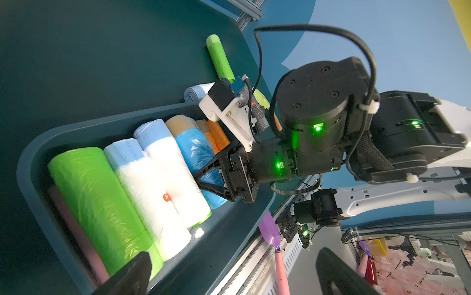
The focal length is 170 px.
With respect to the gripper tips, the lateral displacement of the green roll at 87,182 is 13.9 cm left.
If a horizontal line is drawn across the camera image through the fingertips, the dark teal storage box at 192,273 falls below it.
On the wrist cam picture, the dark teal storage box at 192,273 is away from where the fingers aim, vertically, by 17.1 cm down.
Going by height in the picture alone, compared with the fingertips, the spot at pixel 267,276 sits lower.
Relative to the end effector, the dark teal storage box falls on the left.
